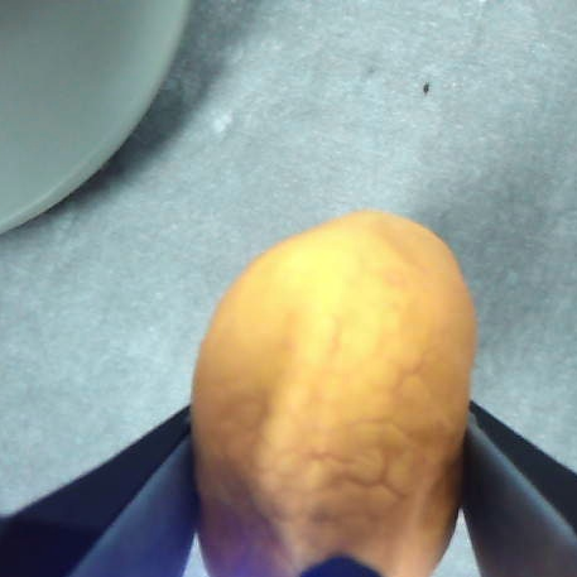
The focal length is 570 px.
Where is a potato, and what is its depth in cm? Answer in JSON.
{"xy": [335, 404], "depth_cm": 8.5}
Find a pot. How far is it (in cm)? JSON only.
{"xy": [19, 101], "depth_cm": 17.3}
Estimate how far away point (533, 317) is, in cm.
22.6
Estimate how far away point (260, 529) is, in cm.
8.7
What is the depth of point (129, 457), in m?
0.098
